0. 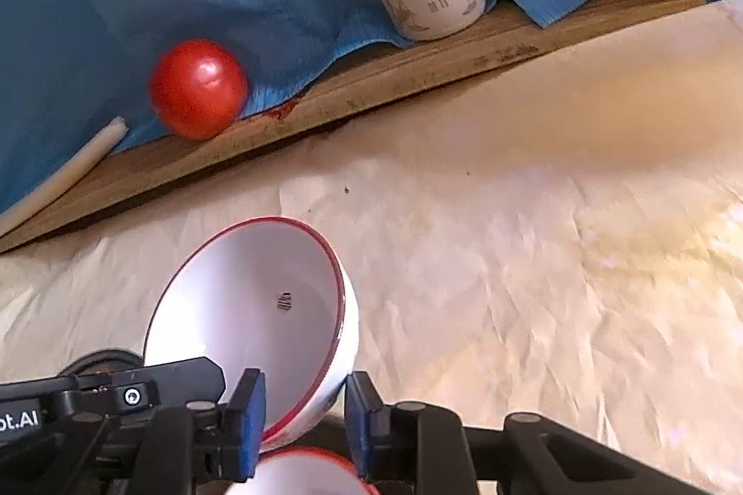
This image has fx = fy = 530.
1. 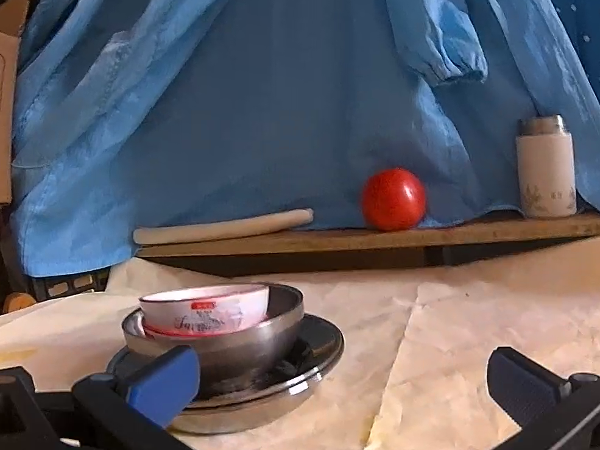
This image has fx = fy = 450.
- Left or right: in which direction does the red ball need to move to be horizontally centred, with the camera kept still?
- Left.
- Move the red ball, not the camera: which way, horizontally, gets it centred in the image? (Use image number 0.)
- Right.
